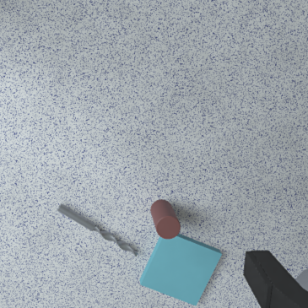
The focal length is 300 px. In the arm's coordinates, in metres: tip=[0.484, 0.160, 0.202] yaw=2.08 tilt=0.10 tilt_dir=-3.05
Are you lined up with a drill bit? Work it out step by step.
Drill bit: at (95, 228)
Spot straight below the gripper: (103, 135)
Error right in the picture ≈ -0.010 m
Error up in the picture ≈ -0.104 m
Picture right, in the arm's axes = (cos(yaw), sin(yaw)) = (cos(2.08), sin(2.08)) = (-0.487, 0.873)
Picture up, in the arm's axes = (-sin(yaw), cos(yaw)) = (-0.873, -0.487)
Move = error right × picture right + error up × picture up = -0.010 × (-0.487, 0.873) + (-0.104) × (-0.873, -0.487) = (0.096, 0.042) m
New position = tip + move = (0.484, 0.160) + (0.096, 0.042) = (0.580, 0.202) m
Length of the move = √(0.096² + 0.042²) = 0.105 m
Lined up (within 0.02 m)? 0.105 ≥ 0.02, so no
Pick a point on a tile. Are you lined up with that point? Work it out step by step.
Tile: at (181, 267)
Spot straight below the gripper: (103, 135)
Error right in the picture ≈ 0.088 m
Error up in the picture ≈ -0.152 m
Picture right, in the arm's axes = (cos(yaw), sin(yaw)) = (cos(2.08), sin(2.08)) = (-0.487, 0.873)
Picture up, in the arm's axes = (-sin(yaw), cos(yaw)) = (-0.873, -0.487)
Move = error right × picture right + error up × picture up = 0.088 × (-0.487, 0.873) + (-0.152) × (-0.873, -0.487) = (0.090, 0.151) m
New position = tip + move = (0.484, 0.160) + (0.090, 0.151) = (0.574, 0.311) m
Length of the move = √(0.090² + 0.151²) = 0.176 m
Lined up (within 0.02 m)? 0.176 ≥ 0.02, so no
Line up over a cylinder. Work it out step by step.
Cylinder: at (165, 219)
Spot straight below the gripper: (103, 135)
Error right in the picture ≈ 0.062 m
Error up in the picture ≈ -0.078 m
Picture right, in the arm's axes = (cos(yaw), sin(yaw)) = (cos(2.08), sin(2.08)) = (-0.487, 0.873)
Picture up, in the arm's axes = (-sin(yaw), cos(yaw)) = (-0.873, -0.487)
Move = error right × picture right + error up × picture up = 0.062 × (-0.487, 0.873) + (-0.078) × (-0.873, -0.487) = (0.038, 0.092) m
New position = tip + move = (0.484, 0.160) + (0.038, 0.092) = (0.522, 0.252) m
Length of the move = √(0.038² + 0.092²) = 0.100 m
Lined up already (within 0.02 m)? 0.100 ≥ 0.02, so no
